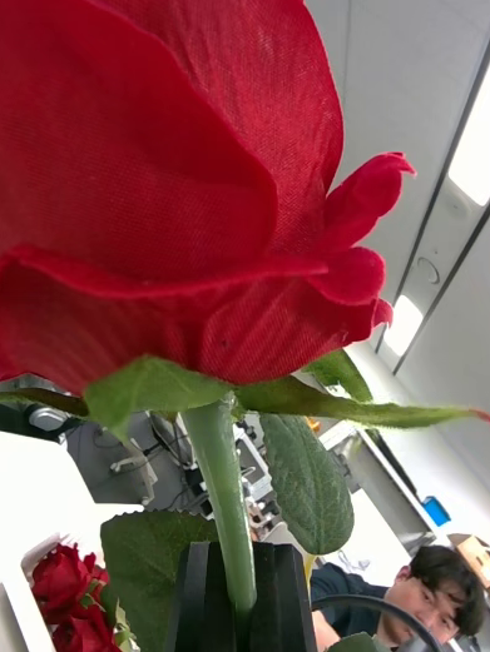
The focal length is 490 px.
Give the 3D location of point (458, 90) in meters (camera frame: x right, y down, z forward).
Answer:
(1.067, -1.183, 2.409)

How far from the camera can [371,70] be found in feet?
9.41

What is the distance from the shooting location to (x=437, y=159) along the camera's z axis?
2852mm

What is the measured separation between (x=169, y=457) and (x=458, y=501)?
278.6 cm

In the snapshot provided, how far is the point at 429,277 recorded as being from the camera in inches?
147.81

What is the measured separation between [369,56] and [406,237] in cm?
134.0

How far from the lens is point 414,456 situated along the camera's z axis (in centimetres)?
498.7

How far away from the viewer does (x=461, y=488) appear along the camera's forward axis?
4.80m

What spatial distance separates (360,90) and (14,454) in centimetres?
306.3

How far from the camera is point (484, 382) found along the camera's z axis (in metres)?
3.91

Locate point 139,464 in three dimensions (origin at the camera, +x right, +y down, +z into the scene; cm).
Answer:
(-82.3, 108.8, 387.0)

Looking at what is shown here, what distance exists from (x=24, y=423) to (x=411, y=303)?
3218 mm

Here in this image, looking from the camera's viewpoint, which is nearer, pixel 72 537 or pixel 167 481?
pixel 72 537

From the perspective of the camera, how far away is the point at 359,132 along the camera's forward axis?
3.38m

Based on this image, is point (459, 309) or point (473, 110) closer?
point (473, 110)

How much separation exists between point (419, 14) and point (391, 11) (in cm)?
20.3

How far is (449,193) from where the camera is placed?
9.693 feet

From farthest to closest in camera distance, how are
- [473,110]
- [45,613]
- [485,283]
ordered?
[485,283] → [473,110] → [45,613]

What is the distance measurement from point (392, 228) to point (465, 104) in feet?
4.67

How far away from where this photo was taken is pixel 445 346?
13.498 ft

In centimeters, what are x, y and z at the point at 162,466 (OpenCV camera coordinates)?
(-70.5, 119.6, 421.9)

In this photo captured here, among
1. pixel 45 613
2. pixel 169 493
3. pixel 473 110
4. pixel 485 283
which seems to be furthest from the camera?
pixel 169 493
